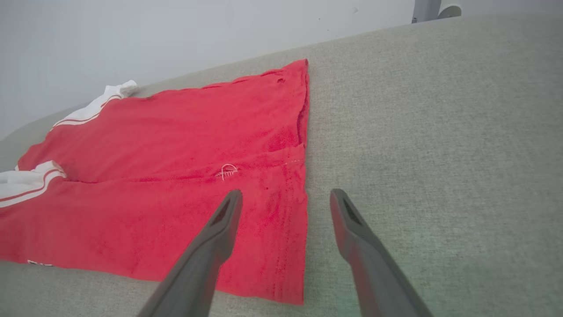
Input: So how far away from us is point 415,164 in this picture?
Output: 6.7in
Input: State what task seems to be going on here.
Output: A red garment with white trim seems to be being folded or flattened out.
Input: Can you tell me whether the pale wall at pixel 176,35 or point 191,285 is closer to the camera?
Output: point 191,285
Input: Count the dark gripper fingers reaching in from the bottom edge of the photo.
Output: There are two gripper fingers.
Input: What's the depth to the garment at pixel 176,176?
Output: 8.3in
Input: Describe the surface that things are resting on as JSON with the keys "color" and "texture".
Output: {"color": "grey", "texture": "fabric-like"}
